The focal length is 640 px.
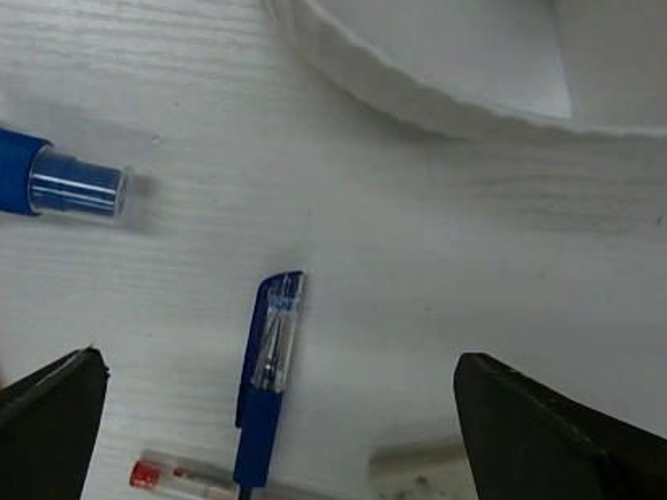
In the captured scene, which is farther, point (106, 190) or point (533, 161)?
point (533, 161)

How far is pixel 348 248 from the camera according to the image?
190 millimetres

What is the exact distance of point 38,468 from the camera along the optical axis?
0.347ft

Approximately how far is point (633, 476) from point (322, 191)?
0.125 meters

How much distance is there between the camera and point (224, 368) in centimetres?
19.4

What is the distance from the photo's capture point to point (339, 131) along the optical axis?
18.6 cm

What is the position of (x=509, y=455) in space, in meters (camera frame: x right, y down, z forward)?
(0.031, 0.037, 0.115)

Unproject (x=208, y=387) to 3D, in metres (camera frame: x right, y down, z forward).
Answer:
(-0.039, 0.043, 0.194)

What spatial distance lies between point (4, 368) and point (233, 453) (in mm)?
78

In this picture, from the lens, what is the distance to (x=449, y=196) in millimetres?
189

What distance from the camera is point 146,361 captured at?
19.3 cm

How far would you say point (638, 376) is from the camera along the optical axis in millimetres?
198

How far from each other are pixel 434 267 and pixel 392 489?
0.223ft

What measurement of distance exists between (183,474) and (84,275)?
0.230ft

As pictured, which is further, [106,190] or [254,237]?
[254,237]

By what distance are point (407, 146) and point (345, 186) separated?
0.82 inches

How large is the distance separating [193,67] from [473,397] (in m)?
0.118

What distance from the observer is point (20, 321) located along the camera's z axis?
0.623 ft

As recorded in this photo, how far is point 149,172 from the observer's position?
18.6 centimetres

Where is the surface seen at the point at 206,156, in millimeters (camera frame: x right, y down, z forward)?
(-37, -27, 186)
